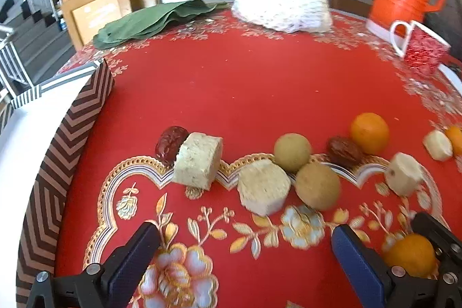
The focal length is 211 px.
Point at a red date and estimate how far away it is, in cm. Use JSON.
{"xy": [171, 146], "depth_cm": 13.0}
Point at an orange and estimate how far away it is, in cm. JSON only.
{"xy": [369, 133], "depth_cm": 13.2}
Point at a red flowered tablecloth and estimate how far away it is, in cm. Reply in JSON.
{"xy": [247, 90], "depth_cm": 18.4}
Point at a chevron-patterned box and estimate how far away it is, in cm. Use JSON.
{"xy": [76, 137], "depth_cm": 13.2}
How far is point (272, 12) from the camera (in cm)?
23.8
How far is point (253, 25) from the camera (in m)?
0.283
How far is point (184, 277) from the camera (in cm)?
10.1
